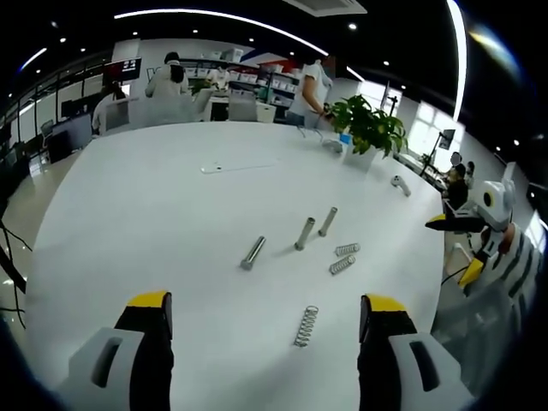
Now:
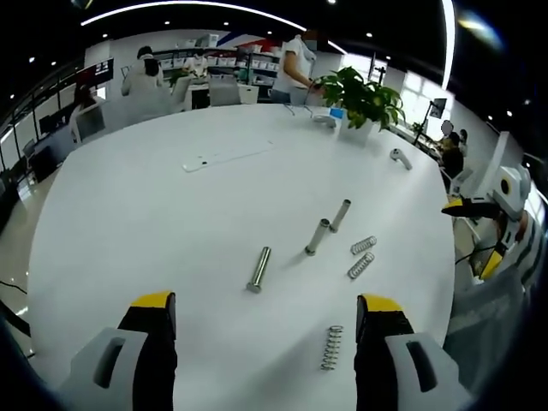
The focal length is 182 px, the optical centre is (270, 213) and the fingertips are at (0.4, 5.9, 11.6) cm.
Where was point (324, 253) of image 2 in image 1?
[311, 250]
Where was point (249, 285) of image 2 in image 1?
[243, 262]
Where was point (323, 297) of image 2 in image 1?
[304, 283]
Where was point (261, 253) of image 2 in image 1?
[257, 241]
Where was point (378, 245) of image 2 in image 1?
[361, 252]
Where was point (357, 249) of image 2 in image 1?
[341, 251]
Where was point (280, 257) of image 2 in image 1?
[272, 247]
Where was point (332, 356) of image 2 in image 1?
[306, 333]
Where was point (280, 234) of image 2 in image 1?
[275, 230]
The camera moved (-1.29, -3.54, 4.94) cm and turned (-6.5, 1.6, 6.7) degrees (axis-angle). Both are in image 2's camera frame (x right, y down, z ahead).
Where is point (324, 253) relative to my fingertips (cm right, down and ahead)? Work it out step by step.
Match in image 1: (311, 250)
Lens distortion: small
Corrected for the turn = (311, 250) rotated by (6.5, -1.6, -6.7) degrees = (308, 224)
Parallax in y = 224 - 253 = -29 px
Pixels from centre = 224 - 213 = 11 px
Depth = (focal length · move down - pixels from centre · move ahead) / parallax = (182 · (-3.54) - 11 · 4.94) / (-29) = (-644.28 - 54.34) / (-29) = -698.62 / (-29) = 24.1 cm
Right of the camera ≈ 7.5 cm
Down from the camera ≈ 5.5 cm
From the fingertips = (right, down, depth) - fingertips = (7.5, 5.5, 24.1) - (0.4, 5.9, 11.6) = (7.1, -0.4, 12.5) cm
Between the fingers? no
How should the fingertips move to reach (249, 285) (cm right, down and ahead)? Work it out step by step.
Match in image 1: (243, 262)
Lens distortion: small
Corrected for the turn = (243, 262) rotated by (6.5, -1.6, -6.7) degrees = (243, 244)
Parallax in y = 244 - 285 = -41 px
Pixels from centre = 244 - 213 = 31 px
Depth = (focal length · move down - pixels from centre · move ahead) / parallax = (182 · (-3.54) - 31 · 4.94) / (-41) = (-644.28 - 153.14) / (-41) = -797.42 / (-41) = 19.4 cm
Right of the camera ≈ -2.3 cm
Down from the camera ≈ 8.2 cm
From the fingertips = (right, down, depth) - fingertips = (-2.3, 8.2, 19.4) - (0.4, 5.9, 11.6) = (-2.7, 2.3, 7.8) cm
Between the fingers? no
